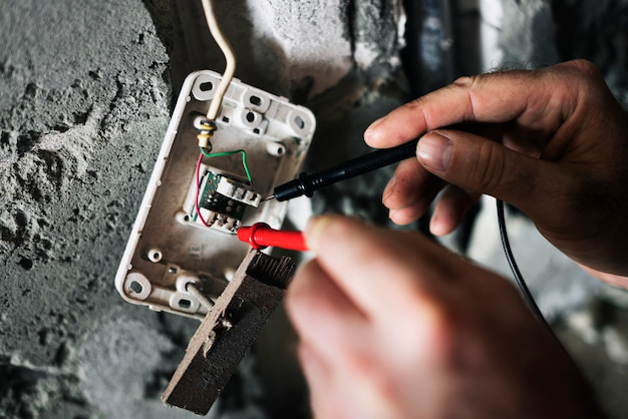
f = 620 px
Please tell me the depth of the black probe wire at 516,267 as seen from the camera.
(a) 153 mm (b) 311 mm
(b) 311 mm
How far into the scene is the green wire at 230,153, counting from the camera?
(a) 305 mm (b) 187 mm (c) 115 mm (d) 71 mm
(a) 305 mm
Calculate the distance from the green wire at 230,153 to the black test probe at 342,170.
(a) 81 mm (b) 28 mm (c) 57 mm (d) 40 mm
(c) 57 mm
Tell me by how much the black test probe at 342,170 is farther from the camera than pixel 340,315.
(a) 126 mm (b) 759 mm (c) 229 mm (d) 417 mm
(a) 126 mm
